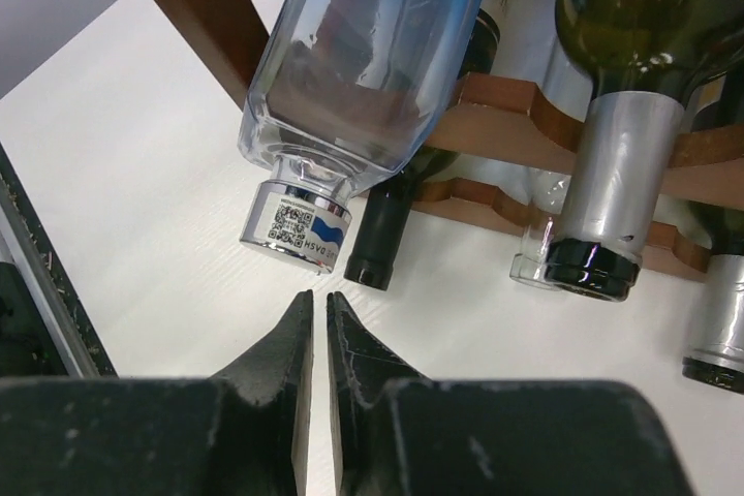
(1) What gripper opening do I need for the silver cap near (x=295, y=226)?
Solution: 2.2 cm
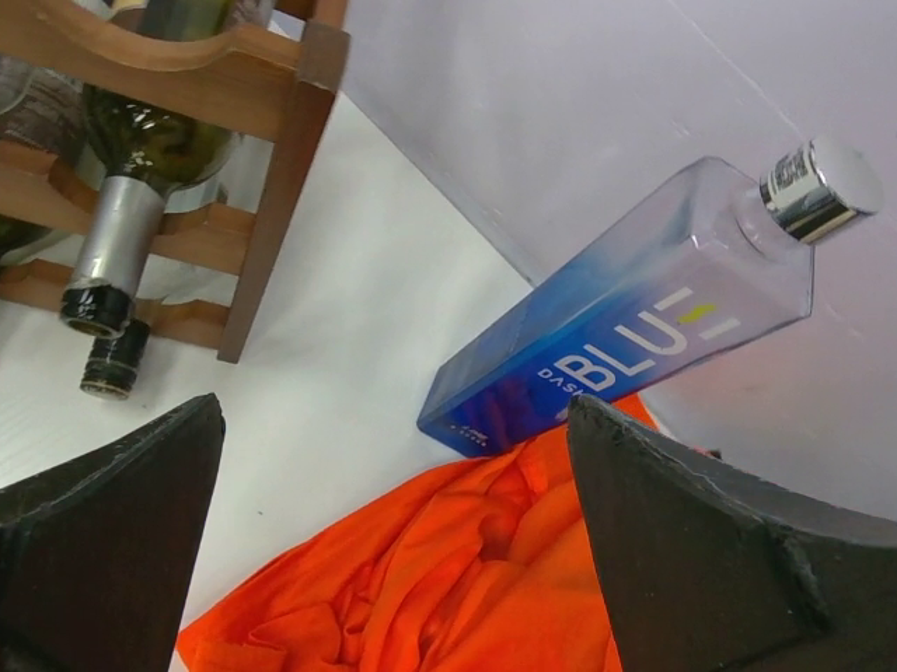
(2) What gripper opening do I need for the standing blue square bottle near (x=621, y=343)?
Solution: 7.6 cm
